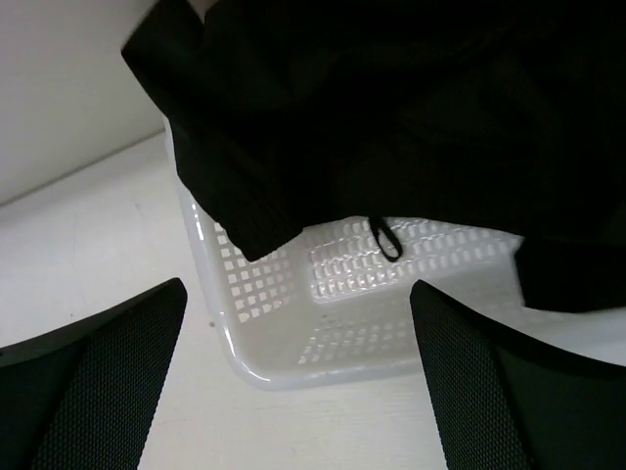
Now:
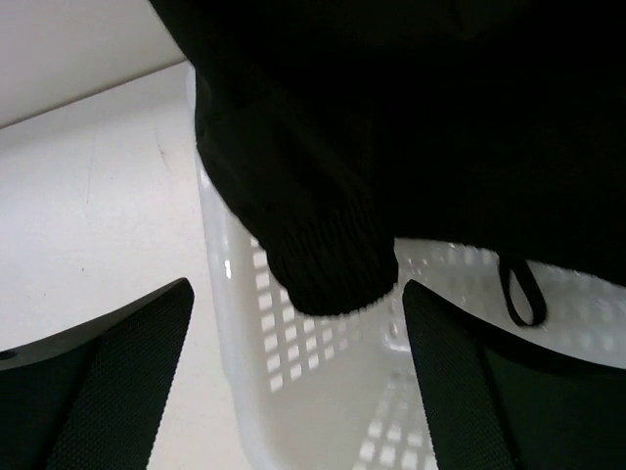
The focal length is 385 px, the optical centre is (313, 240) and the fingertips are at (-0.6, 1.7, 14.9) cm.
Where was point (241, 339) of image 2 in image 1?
[216, 287]
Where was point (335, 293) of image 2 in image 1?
[267, 238]
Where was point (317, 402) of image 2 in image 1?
[273, 333]
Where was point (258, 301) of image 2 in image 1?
[224, 264]
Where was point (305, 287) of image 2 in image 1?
[250, 237]
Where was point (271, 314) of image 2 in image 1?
[233, 274]
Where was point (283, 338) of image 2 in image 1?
[243, 289]
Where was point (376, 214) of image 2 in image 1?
[281, 191]
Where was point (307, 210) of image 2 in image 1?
[246, 192]
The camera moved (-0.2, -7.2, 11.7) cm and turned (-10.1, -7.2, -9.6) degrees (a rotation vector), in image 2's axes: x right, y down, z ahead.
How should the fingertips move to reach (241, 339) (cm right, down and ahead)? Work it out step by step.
Match in image 1: (216, 287)
Lens distortion: small
Corrected for the turn = (216, 287) rotated by (10.1, 7.2, 9.6) degrees = (266, 206)
Shift in y = 206 - 339 = -133 px
Pixels from centre = 206 - 240 = -34 px
Depth = (focal length * move down - pixels from centre * move ahead) / shift = (385 * (-7.2) - (-34) * 11.7) / (-133) = (-2772 - (-397.8)) / (-133) = -2374.2 / (-133) = 17.9 cm
Right of the camera = (x - centre x) * depth / focal length = (241 - 313) * 17.9 / 385 = -3.3 cm
Down from the camera = (y - centre y) * depth / focal length = (339 - 240) * 17.9 / 385 = 4.6 cm
From the fingertips = (right, down, depth) - fingertips = (-3.3, 4.6, 17.9) - (-0.6, 1.7, 14.9) = (-2.7, 2.9, 3.0) cm
Would the fingertips close on that exact spot? no
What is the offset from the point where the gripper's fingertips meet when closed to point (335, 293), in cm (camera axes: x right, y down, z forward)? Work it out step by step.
Match in image 1: (267, 238)
Lens distortion: small
Corrected for the turn = (267, 238) rotated by (10.1, 7.2, 9.6) degrees = (322, 166)
Shift in y = 166 - 293 = -127 px
Pixels from centre = 166 - 240 = -74 px
Depth = (focal length * move down - pixels from centre * move ahead) / shift = (385 * (-7.2) - (-74) * 11.7) / (-127) = (-2772 - (-865.8)) / (-127) = -1906.2 / (-127) = 15.0 cm
Right of the camera = (x - centre x) * depth / focal length = (335 - 313) * 15.0 / 385 = 0.9 cm
Down from the camera = (y - centre y) * depth / focal length = (293 - 240) * 15.0 / 385 = 2.1 cm
From the fingertips = (right, down, depth) - fingertips = (0.9, 2.1, 15.0) - (-0.6, 1.7, 14.9) = (1.5, 0.4, 0.1) cm
Would the fingertips close on that exact spot? yes
